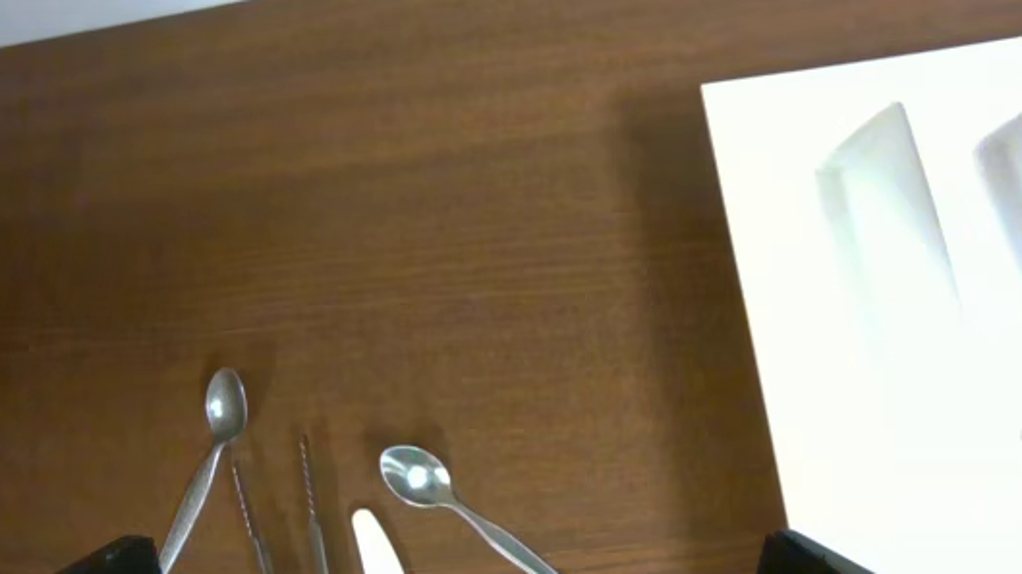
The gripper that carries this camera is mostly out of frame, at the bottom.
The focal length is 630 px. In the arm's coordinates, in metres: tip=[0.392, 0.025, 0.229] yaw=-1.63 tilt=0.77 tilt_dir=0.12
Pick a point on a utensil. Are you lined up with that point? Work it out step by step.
Utensil: pixel (412, 468)
Where the gripper would land, going straight down: (541, 547)
Gap right in the picture ≈ -0.066 m
Gap up in the picture ≈ 0.040 m
Picture right, in the arm's axes = (cos(yaw), sin(yaw)) = (cos(-1.63), sin(-1.63)) = (-0.059, -0.998)
Picture up, in the arm's axes = (-sin(yaw), cos(yaw)) = (0.998, -0.059)
Move = gap right × picture right + gap up × picture up = -0.066 × (-0.059, -0.998) + 0.040 × (0.998, -0.059) = (0.044, 0.064) m
Target = tip + move = (0.392, 0.025) + (0.044, 0.064) = (0.436, 0.089) m
Distance to move = √(0.044² + 0.064²) = 0.078 m
Lined up (within 0.02 m)? 0.078 ≥ 0.02, so no
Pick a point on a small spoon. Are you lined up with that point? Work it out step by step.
Small spoon: pixel (223, 399)
Where the gripper would land, going straight down: (541, 547)
Gap right in the picture ≈ -0.175 m
Gap up in the picture ≈ 0.079 m
Picture right, in the arm's axes = (cos(yaw), sin(yaw)) = (cos(-1.63), sin(-1.63)) = (-0.059, -0.998)
Picture up, in the arm's axes = (-sin(yaw), cos(yaw)) = (0.998, -0.059)
Move = gap right × picture right + gap up × picture up = -0.175 × (-0.059, -0.998) + 0.079 × (0.998, -0.059) = (0.089, 0.170) m
Target = tip + move = (0.392, 0.025) + (0.089, 0.170) = (0.481, 0.195) m
Distance to move = √(0.089² + 0.170²) = 0.192 m
Lined up (within 0.02 m)? 0.192 ≥ 0.02, so no
